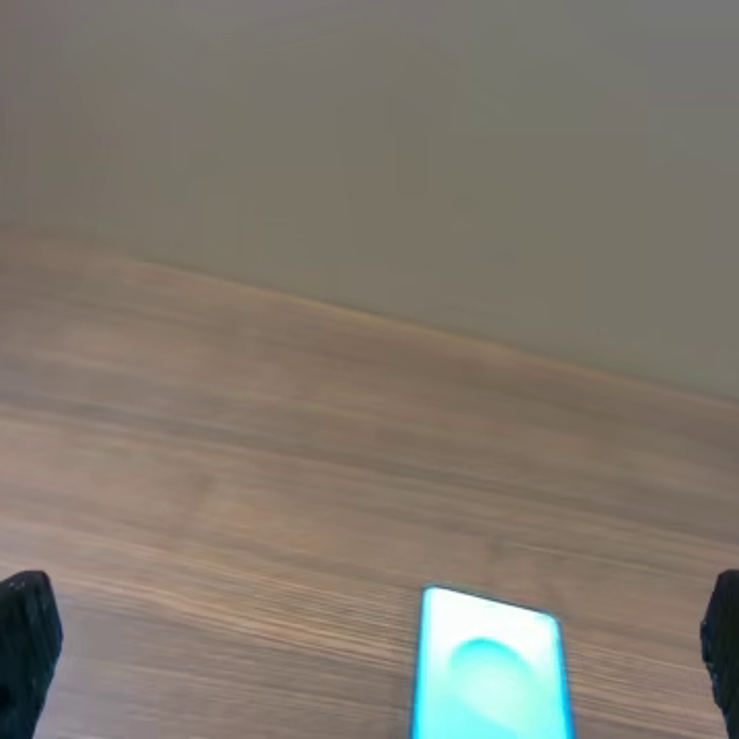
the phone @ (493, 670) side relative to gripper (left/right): Right.
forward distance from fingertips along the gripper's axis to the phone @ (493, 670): 14.3 centimetres.
